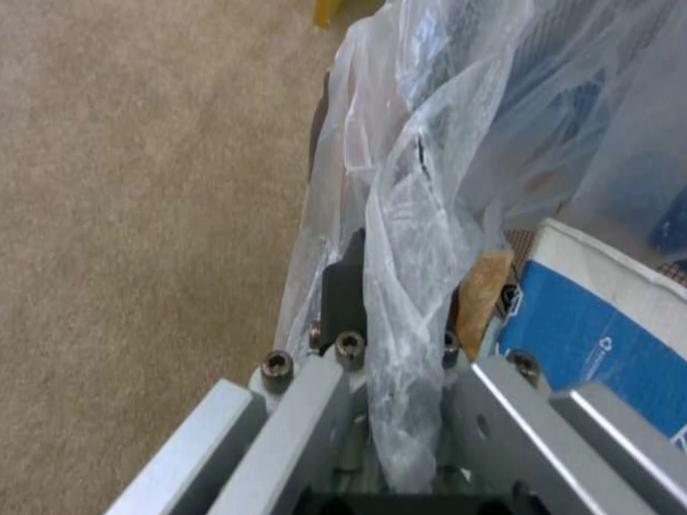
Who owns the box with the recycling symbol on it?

The photo does not show who owns the box.

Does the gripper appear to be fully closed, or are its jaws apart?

The gripper's jaws are apart, with plastic material lying between them.

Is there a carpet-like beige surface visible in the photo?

Yes, a beige, carpet-like surface is visible on the left side.

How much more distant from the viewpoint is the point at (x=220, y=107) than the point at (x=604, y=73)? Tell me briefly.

The point at (x=220, y=107) is 39.9 centimetres farther back.

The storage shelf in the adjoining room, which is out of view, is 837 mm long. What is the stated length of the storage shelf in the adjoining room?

837 mm

